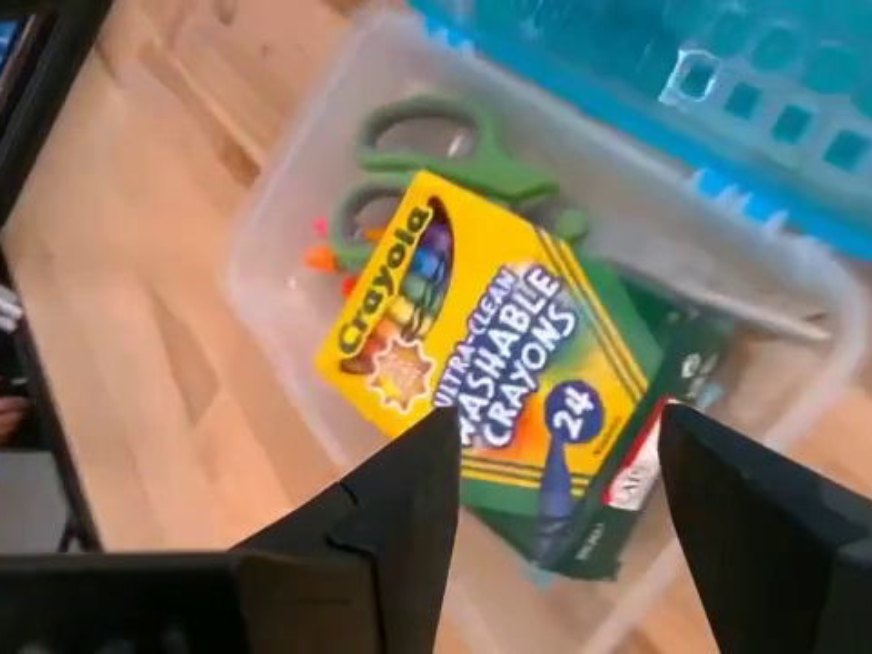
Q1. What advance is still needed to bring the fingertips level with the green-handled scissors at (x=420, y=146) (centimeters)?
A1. Roughly 16 cm ahead of the tips.

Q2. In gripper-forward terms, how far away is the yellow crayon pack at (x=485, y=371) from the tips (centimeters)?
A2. 5 cm along the approach axis.

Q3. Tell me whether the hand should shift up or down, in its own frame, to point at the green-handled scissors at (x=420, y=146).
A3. It's up.

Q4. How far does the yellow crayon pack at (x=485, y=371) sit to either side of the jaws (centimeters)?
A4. Maybe 2 cm to the left.

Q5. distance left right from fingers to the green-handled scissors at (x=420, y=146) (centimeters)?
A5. Probably 5 cm to the left.

